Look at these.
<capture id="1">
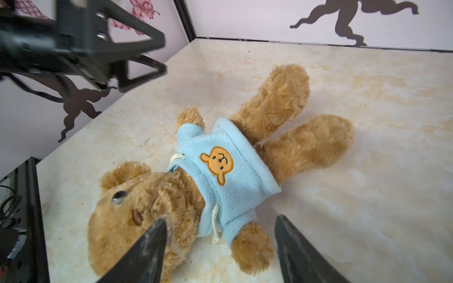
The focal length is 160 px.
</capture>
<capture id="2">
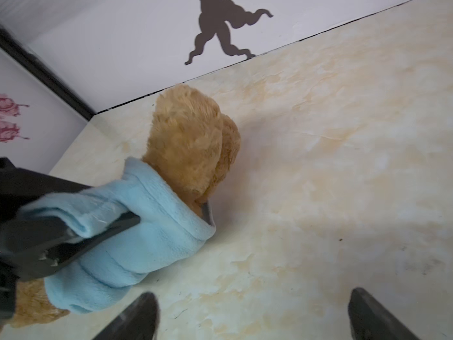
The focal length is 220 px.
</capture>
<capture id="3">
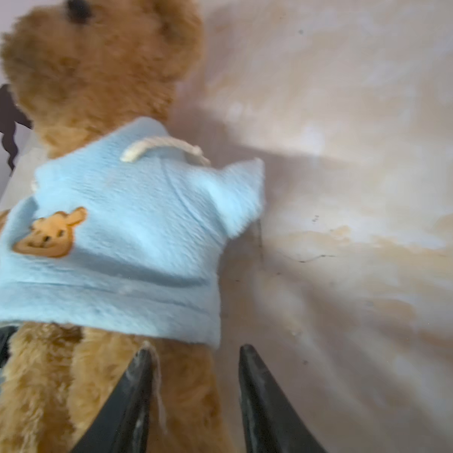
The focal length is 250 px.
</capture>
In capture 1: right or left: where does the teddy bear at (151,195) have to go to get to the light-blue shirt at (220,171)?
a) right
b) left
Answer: a)
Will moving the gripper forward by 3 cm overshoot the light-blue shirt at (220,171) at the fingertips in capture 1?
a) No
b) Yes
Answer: a)
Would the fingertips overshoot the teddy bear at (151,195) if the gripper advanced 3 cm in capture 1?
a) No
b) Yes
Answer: a)
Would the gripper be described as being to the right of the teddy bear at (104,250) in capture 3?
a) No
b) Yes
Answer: b)
